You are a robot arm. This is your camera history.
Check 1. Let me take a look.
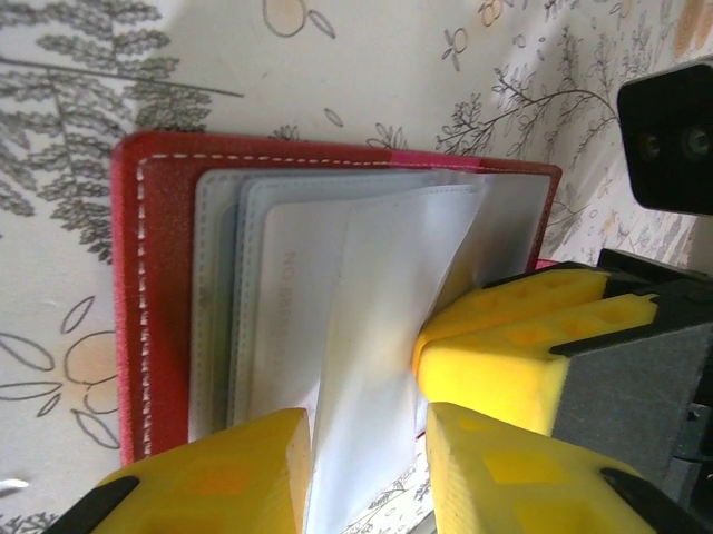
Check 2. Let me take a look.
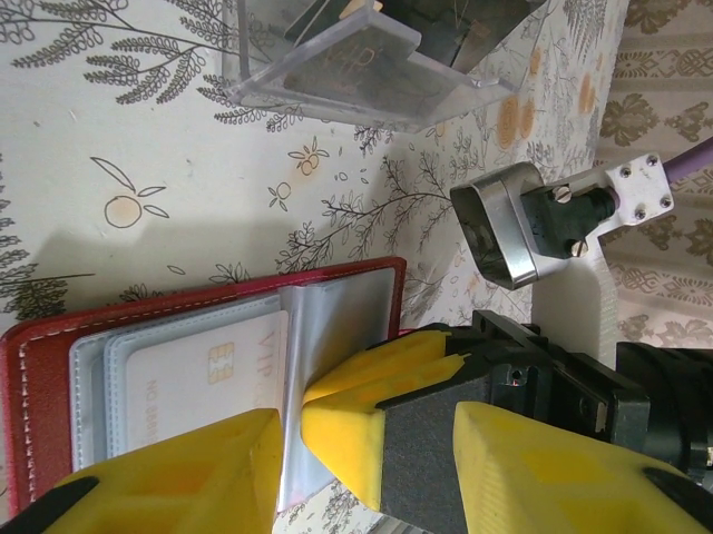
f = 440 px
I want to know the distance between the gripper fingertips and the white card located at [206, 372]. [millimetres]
About 54 mm.
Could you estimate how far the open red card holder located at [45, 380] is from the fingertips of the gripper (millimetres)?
About 70 mm.
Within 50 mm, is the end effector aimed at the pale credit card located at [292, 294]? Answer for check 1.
Yep.
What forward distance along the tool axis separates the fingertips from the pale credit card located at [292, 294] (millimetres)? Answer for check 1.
About 10 mm.
